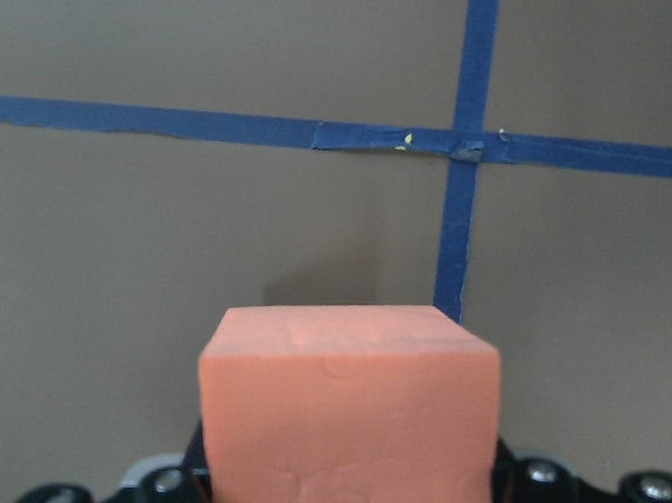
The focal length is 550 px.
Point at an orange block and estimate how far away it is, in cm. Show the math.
Position in the image: (343, 402)
Edge pixels: (202, 404), (498, 404)
Size in the image = 498 - 202 = 296 px
Physical size ≈ 6.4 cm
Distance = focal length × physical size / size in the image = 550 × 6.4 / 296 = 11.9 cm
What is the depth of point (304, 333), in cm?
14.2
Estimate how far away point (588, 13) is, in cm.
17.8
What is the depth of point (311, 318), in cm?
16.5
